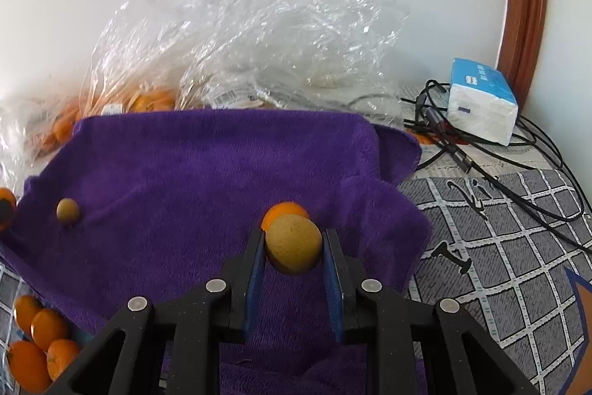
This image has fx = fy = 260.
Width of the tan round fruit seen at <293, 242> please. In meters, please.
approx. 0.023 m
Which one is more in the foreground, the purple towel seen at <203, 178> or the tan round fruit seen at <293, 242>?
the tan round fruit
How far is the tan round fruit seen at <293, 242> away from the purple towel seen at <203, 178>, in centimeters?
approx. 13.8 cm
